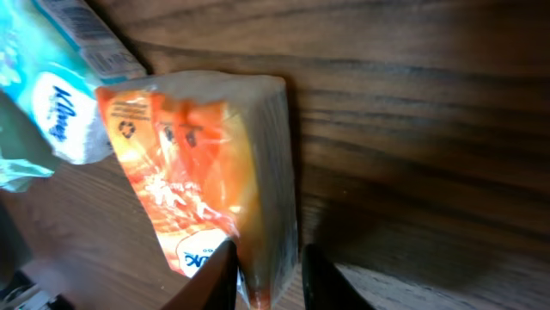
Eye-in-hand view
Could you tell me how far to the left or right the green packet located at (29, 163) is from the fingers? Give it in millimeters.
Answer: Left 125 mm
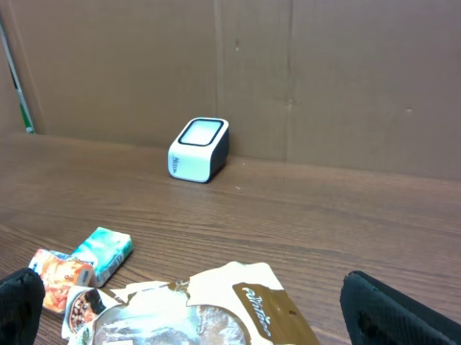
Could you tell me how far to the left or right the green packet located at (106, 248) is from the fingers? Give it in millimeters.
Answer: Left 108 mm
